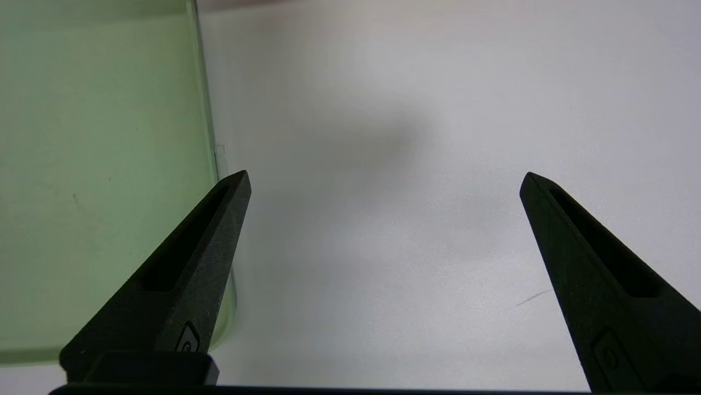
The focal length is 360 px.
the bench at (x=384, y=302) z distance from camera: 240 mm
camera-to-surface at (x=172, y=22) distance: 231 mm
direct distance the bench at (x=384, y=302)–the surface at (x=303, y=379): 81 mm
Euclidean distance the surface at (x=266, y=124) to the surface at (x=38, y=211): 177 mm
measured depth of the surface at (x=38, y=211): 250 mm
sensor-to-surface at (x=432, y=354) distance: 241 mm
